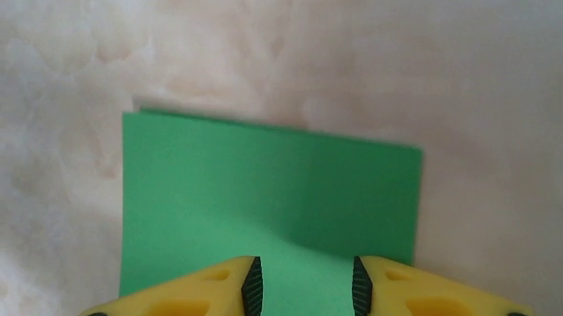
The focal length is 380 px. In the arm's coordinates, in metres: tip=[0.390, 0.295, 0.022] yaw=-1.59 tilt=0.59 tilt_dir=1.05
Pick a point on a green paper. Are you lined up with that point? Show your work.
Green paper: pixel (217, 190)
Going straight down, the gripper lands at: (325, 257)
Offset right in the picture ≈ -0.036 m
Offset up in the picture ≈ 0.013 m
Picture right, in the arm's axes = (cos(yaw), sin(yaw)) = (cos(-1.59), sin(-1.59)) = (-0.019, -1.000)
Picture up, in the arm's axes = (-sin(yaw), cos(yaw)) = (1.000, -0.019)
Move = offset right * picture right + offset up * picture up = -0.036 * (-0.019, -1.000) + 0.013 * (1.000, -0.019) = (0.014, 0.036) m
Goal = tip + move = (0.390, 0.295) + (0.014, 0.036) = (0.404, 0.331) m
Length of the move = sqrt(0.014^2 + 0.036^2) = 0.039 m
Lined up (within 0.02 m)? 0.039 >= 0.02, so no
